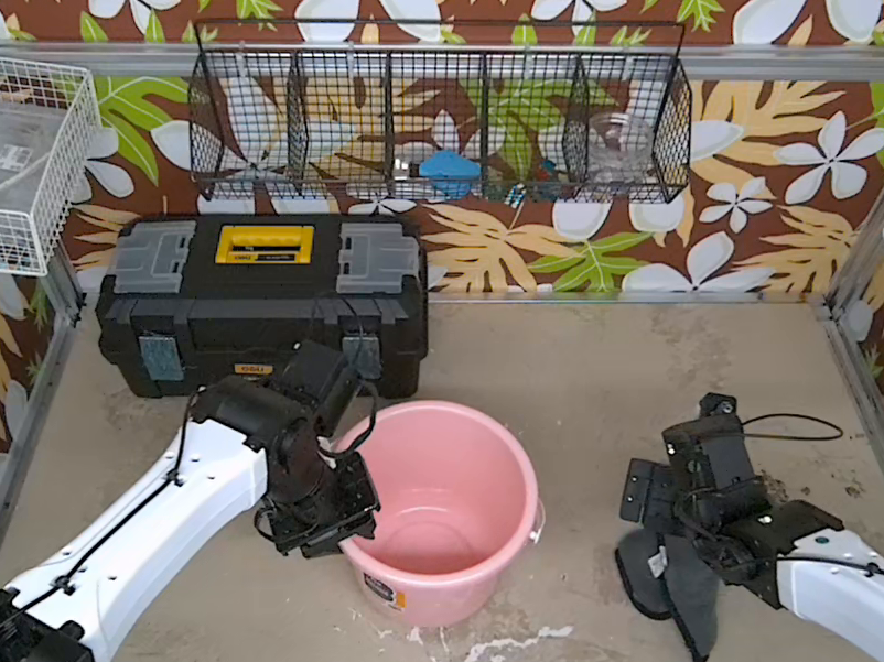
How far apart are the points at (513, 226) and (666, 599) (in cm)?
55.9
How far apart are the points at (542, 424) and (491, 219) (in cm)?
30.9
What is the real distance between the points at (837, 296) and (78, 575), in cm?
117.8
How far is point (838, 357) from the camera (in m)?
1.20
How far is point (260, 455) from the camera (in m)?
0.56
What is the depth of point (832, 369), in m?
1.17
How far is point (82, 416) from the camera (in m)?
1.11
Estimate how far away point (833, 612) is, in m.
0.57
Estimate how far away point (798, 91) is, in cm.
100.5
